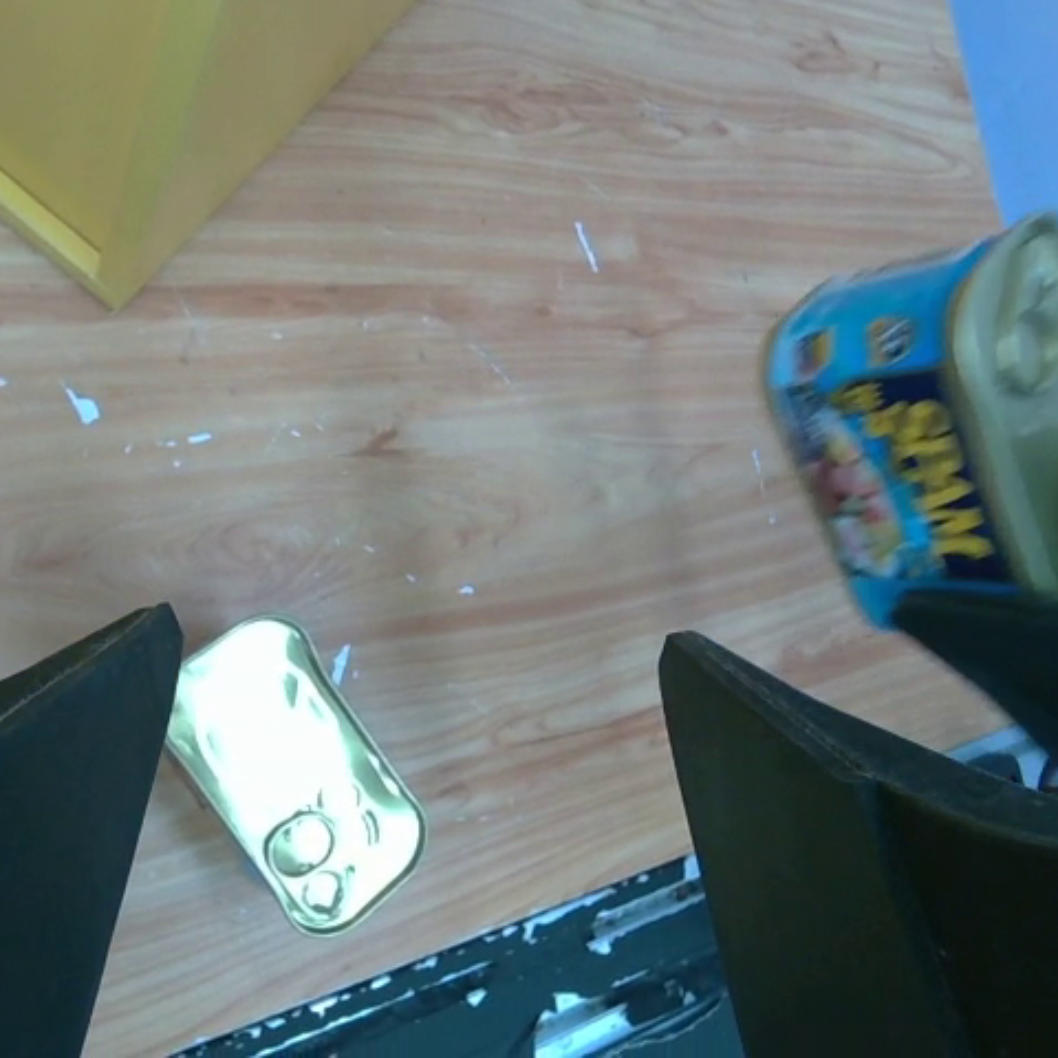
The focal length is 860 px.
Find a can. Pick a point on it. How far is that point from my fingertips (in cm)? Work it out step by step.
Where the fingertips would meet: at (416, 644), depth ≈ 14.9 cm
Can: at (940, 380), depth ≈ 17.6 cm
Forward = object depth − fingertip depth = 17.6 − 14.9 = 2.7 cm
Right of the fingertips ≈ 10.8 cm
Down from the fingertips ≈ -5.1 cm
Distance = √(forward² + right² + down²) = √(2.7² + 10.8² + (-5.1)²) = 12.2 cm
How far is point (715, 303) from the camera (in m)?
0.46
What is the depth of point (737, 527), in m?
0.44
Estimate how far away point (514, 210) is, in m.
0.41
